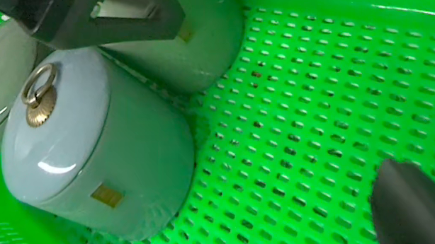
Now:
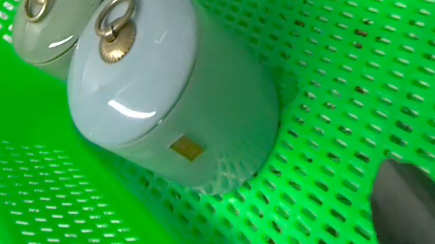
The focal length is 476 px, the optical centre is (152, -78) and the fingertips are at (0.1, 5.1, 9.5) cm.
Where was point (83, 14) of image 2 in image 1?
[14, 87]
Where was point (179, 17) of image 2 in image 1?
[93, 78]
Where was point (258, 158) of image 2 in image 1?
[179, 199]
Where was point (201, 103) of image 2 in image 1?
[120, 153]
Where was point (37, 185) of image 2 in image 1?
out of view
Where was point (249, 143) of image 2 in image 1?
[170, 186]
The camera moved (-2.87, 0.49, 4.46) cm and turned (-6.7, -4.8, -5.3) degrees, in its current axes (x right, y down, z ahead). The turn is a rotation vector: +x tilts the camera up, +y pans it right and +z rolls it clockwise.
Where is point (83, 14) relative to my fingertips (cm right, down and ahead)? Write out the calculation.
In image 1: (14, 87)
Lens distortion: small
Corrected for the turn = (14, 87) rotated by (6.7, 4.8, 5.3) degrees = (49, 13)
Parallax in x = 49 - 83 = -34 px
Pixels from centre = 49 - 152 = -103 px
Depth = (focal length * move right - pixels from centre * move ahead) / parallax = (476 * (-2.87) - (-103) * 4.46) / (-34) = (-1366.12 - (-459.38)) / (-34) = -906.74 / (-34) = 26.7 cm
Right of the camera ~ -3.9 cm
Down from the camera ~ 4.8 cm
Offset = (right, down, depth) - fingertips = (-3.9, 4.8, 26.7) - (0.1, 5.1, 9.5) = (-4.0, -0.3, 17.2) cm
Is that point where the fingertips would close? no
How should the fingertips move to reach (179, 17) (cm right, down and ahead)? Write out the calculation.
In image 1: (93, 78)
Lens distortion: small
Corrected for the turn = (93, 78) rotated by (6.7, 4.8, 5.3) degrees = (123, 13)
Parallax in x = 123 - 179 = -56 px
Pixels from centre = 123 - 152 = -29 px
Depth = (focal length * move right - pixels from centre * move ahead) / parallax = (476 * (-2.87) - (-29) * 4.46) / (-56) = (-1366.12 - (-129.34)) / (-56) = -1236.78 / (-56) = 22.1 cm
Right of the camera ~ 1.3 cm
Down from the camera ~ 4.1 cm
Offset = (right, down, depth) - fingertips = (1.3, 4.1, 22.1) - (0.1, 5.1, 9.5) = (1.2, -1.0, 12.6) cm
Is that point where the fingertips would close? no
